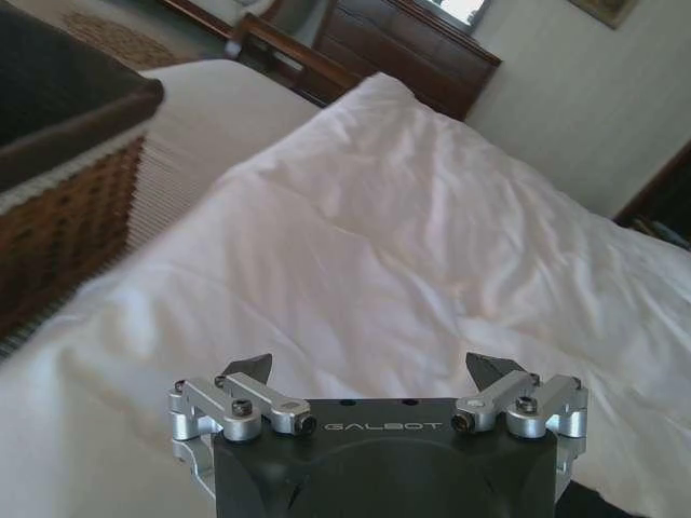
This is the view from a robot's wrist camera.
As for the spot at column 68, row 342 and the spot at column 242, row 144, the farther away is the spot at column 242, row 144.
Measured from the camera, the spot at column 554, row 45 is 2.986 m away.
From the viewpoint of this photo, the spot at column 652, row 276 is 1.184 m away.
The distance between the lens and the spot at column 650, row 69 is 2.949 m.
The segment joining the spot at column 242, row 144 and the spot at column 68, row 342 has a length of 0.829 m.
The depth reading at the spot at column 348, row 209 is 0.519 m.
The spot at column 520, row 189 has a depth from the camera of 1.186 m.
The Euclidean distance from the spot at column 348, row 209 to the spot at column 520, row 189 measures 0.837 m.
